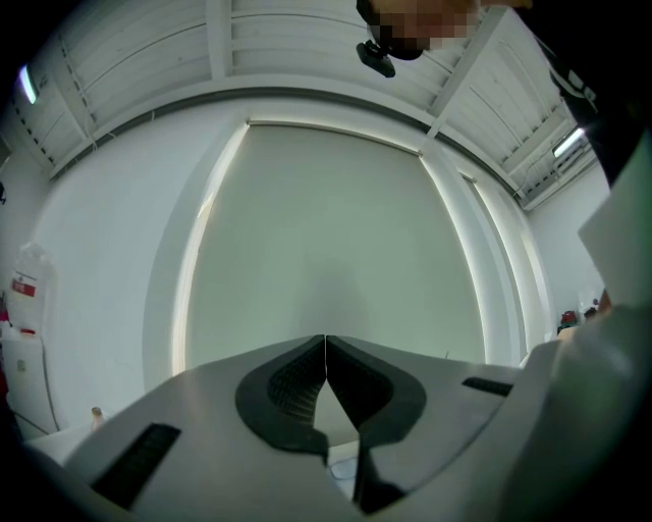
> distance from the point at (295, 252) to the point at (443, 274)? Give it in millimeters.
Approximately 840 millimeters.
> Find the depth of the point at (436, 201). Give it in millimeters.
1035 millimeters or so.
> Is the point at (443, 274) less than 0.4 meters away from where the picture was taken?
no
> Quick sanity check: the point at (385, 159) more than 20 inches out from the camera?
yes
